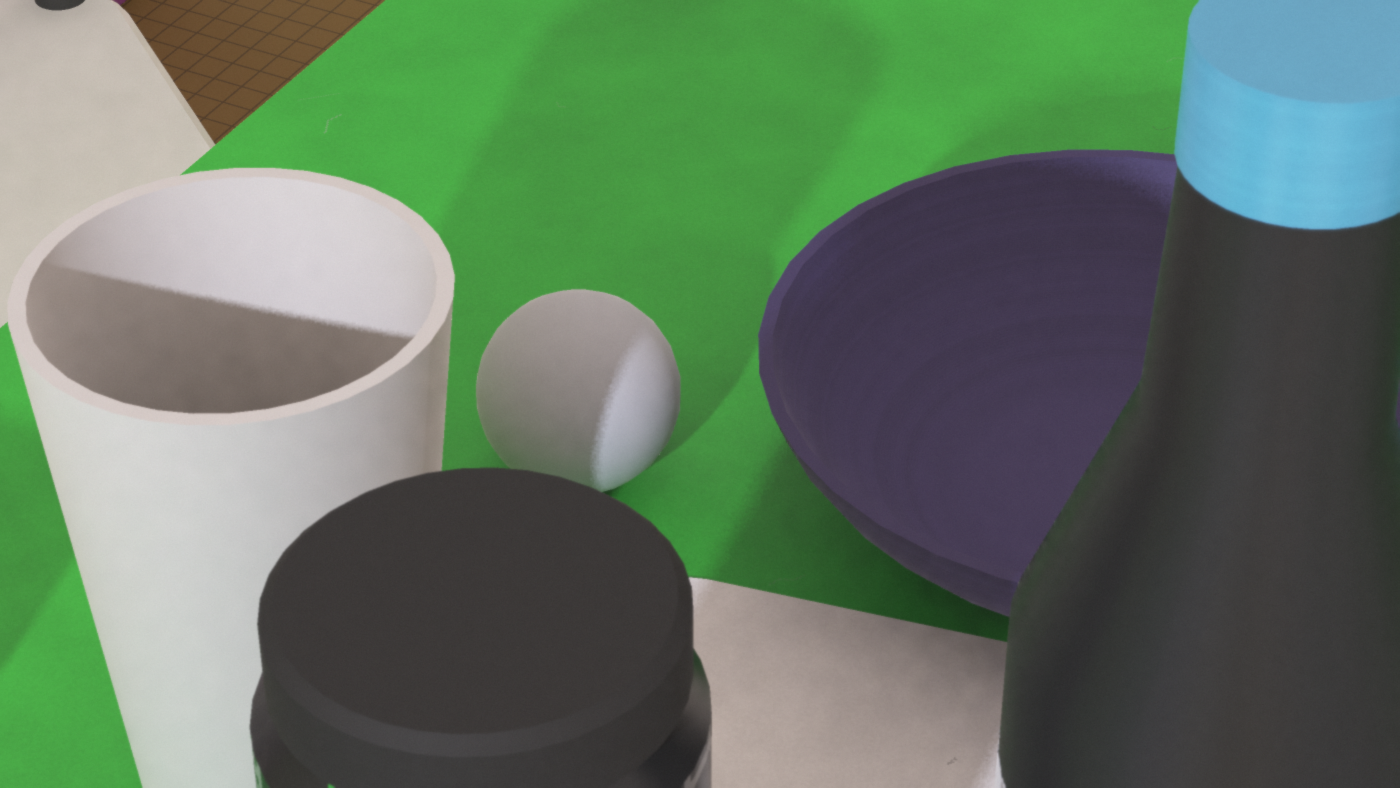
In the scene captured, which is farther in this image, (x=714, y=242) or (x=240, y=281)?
(x=714, y=242)

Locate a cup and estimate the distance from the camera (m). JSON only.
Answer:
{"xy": [222, 487], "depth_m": 0.509}

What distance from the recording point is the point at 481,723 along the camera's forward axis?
0.391 metres

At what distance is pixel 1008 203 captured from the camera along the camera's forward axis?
2.287 ft

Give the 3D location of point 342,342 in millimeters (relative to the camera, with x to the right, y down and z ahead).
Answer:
(-65, -9, 570)

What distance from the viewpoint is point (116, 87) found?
5.300ft

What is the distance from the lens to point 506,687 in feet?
1.301

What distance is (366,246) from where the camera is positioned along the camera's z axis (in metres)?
0.556

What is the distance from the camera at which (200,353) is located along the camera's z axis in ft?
1.878

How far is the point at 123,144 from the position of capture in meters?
1.573

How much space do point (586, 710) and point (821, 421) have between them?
261mm

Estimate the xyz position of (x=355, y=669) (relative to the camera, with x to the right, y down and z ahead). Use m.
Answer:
(-0.044, 0.035, 0.399)

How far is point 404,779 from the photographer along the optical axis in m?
0.393

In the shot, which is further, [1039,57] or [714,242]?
[1039,57]

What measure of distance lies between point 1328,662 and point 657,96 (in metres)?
0.422

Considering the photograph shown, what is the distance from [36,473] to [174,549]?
0.159 metres

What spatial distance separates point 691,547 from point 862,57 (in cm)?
19.9

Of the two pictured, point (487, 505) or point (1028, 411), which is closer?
point (487, 505)
